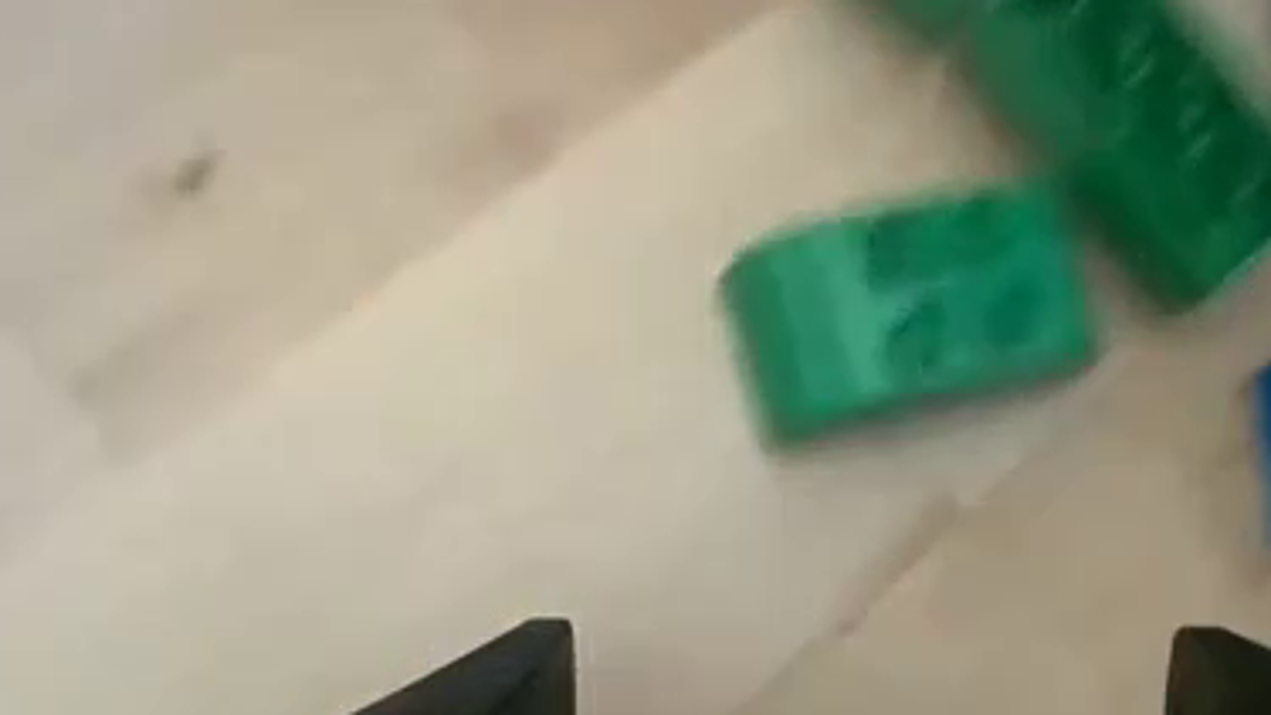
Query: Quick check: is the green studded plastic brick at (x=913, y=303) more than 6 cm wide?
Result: no
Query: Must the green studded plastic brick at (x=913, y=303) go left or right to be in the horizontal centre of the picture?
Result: left
